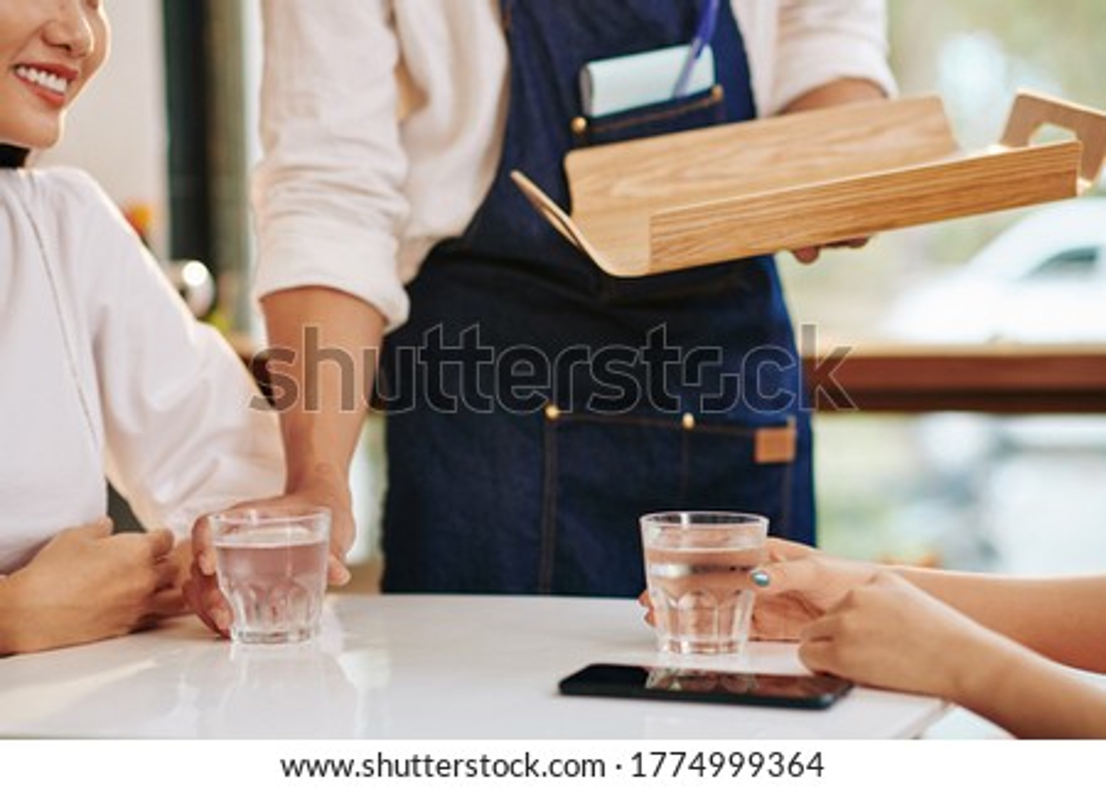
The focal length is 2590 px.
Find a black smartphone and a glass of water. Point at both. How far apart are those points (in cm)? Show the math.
Black smartphone: pixel (706, 686), depth ≈ 146.4 cm
Glass of water: pixel (271, 571), depth ≈ 162.4 cm
Gap in the image plane ≈ 26.9 cm
Depth gap = 162.4 − 146.4 = 16.0 cm
Distance = √(gap in the image plane² + depth gap²) = √(26.9² + 16.0²) = 31.3 cm
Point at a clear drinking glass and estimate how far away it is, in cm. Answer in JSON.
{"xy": [701, 578], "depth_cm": 157.8}
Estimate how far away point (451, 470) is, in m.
2.057
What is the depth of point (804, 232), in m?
1.730
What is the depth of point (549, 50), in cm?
203.6
